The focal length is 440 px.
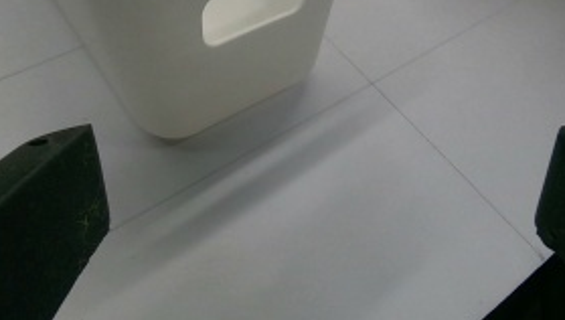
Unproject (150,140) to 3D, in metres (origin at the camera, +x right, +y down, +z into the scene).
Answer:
(-0.056, -0.008, 0.190)

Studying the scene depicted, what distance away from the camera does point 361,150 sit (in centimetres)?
19.5

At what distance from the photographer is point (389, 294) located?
0.532 feet

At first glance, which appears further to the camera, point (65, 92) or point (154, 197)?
point (65, 92)

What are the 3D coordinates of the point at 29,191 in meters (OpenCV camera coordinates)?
(-0.039, 0.005, 0.069)

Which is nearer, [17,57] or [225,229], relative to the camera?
[225,229]

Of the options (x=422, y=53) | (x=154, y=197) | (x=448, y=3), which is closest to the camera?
(x=154, y=197)

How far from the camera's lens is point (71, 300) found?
154mm

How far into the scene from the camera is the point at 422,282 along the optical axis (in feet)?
0.54

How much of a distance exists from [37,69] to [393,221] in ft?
0.57

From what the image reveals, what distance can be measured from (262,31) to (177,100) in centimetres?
3.9

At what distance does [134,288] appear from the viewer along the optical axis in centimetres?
15.8

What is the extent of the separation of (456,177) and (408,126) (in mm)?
32

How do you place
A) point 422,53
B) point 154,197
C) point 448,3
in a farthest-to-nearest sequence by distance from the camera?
point 448,3 → point 422,53 → point 154,197

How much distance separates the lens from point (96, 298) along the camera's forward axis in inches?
6.10

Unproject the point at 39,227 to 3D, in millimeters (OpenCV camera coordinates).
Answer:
(-39, 11, 71)

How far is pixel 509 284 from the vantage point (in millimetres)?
167

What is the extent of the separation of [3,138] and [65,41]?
0.06 metres

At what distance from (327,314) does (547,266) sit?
9.3 cm

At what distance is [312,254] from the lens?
16.9cm

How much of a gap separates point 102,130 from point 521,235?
18.3 centimetres

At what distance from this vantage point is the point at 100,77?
0.21 meters
